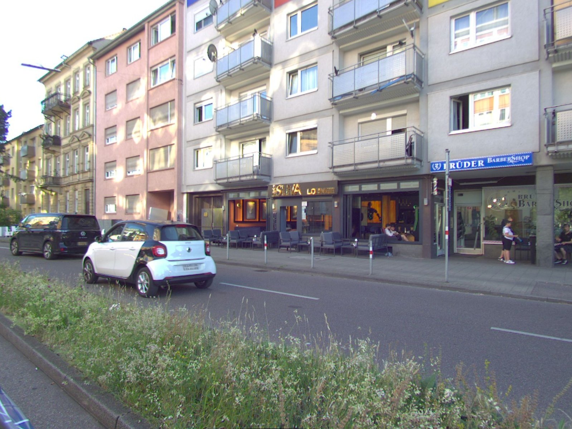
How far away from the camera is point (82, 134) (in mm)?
32223

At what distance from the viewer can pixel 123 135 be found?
28082 mm

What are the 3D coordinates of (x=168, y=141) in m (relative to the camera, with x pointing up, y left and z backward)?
(4.71, 7.84, -23.47)

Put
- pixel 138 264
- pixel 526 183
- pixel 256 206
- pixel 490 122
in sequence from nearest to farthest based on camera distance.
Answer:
pixel 138 264 → pixel 490 122 → pixel 526 183 → pixel 256 206

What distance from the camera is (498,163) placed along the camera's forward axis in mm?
11727

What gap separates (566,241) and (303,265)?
8917 millimetres

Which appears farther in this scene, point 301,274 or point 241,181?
point 241,181

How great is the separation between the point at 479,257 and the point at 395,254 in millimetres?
3145

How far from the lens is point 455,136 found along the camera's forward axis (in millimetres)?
12655

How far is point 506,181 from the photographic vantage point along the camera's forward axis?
14058mm

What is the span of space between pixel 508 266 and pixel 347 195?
21.2 feet

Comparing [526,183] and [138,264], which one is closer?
[138,264]

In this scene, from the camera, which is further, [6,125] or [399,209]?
[6,125]

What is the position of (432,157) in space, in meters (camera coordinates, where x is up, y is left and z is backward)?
(2.03, -5.32, -13.13)

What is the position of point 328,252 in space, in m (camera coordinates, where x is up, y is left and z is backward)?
(-1.65, -1.91, -16.14)

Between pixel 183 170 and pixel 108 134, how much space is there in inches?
465

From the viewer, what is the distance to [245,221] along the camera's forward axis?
21.5 meters

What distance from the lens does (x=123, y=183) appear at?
27965 mm

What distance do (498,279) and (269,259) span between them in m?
7.68

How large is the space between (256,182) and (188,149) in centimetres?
678

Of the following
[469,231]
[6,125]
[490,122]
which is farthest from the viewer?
[6,125]

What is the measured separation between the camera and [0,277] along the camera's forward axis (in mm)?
7409

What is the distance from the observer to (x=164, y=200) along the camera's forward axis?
26147mm
